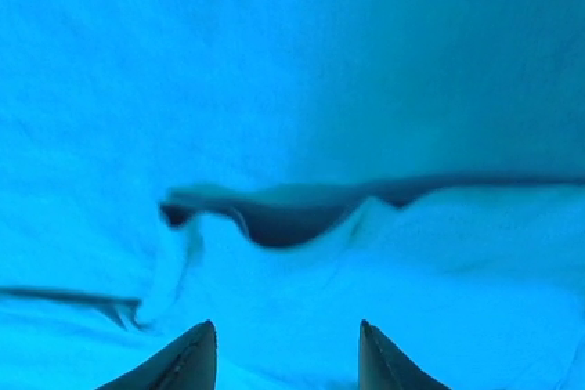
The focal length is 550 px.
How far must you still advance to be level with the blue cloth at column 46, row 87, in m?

~0.062 m

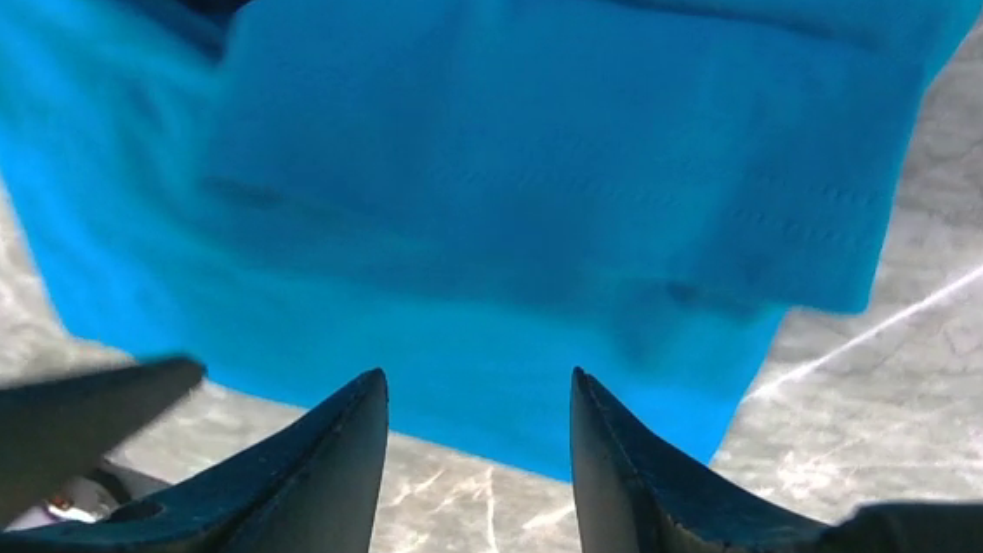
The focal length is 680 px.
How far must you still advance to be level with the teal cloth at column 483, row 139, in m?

~0.027 m

